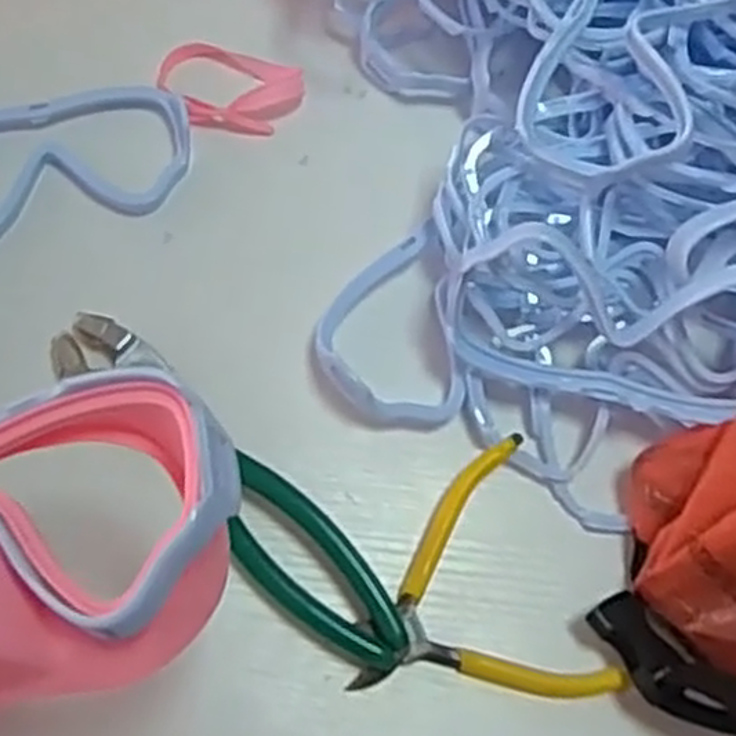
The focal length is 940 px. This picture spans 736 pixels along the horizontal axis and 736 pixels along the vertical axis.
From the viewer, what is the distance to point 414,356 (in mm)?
476

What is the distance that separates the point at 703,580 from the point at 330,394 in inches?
6.67

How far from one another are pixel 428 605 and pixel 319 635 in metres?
0.049

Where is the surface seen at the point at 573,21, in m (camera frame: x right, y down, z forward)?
(0.097, -0.165, 0.440)

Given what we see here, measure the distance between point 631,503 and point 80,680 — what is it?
0.869ft

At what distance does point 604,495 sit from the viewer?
18.23 inches

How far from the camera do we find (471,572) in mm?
446

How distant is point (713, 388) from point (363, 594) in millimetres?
185

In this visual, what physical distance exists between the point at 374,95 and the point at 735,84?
19.0 cm

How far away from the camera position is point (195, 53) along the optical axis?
0.513m

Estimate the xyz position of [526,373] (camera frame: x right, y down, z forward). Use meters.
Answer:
(0.071, -0.001, 0.460)

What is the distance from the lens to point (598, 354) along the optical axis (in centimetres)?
47.2

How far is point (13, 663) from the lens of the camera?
269 mm

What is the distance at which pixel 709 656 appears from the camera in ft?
1.425

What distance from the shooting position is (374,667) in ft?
1.389

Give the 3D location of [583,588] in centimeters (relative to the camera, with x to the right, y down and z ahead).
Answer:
(9.0, 9.1, 45.1)

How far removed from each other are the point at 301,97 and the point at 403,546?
0.800ft

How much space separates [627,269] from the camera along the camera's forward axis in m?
0.458
